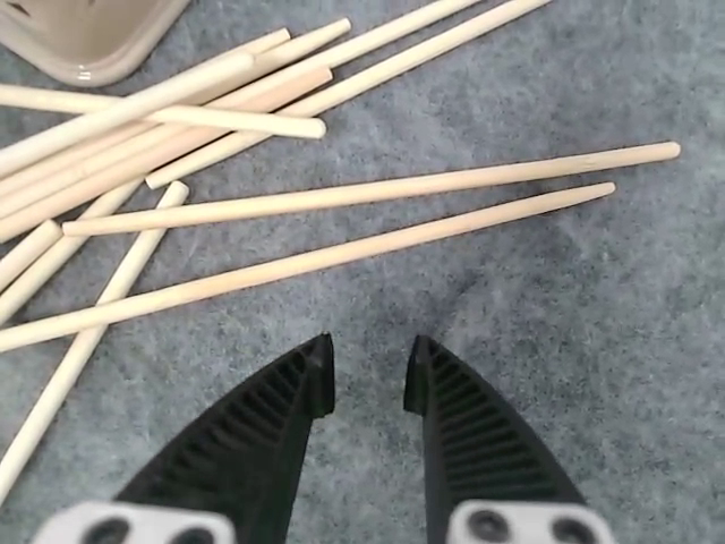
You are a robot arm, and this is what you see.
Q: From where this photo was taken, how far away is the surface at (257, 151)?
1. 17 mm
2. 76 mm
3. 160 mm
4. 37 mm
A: 3. 160 mm
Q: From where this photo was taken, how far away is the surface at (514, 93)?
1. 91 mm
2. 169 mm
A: 2. 169 mm
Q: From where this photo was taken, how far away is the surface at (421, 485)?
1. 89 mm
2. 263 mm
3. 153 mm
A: 3. 153 mm
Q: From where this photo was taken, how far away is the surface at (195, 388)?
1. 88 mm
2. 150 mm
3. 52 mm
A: 2. 150 mm
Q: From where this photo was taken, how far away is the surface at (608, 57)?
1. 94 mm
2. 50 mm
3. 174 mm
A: 3. 174 mm
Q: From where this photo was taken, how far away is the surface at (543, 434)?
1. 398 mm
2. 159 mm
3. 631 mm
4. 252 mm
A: 2. 159 mm
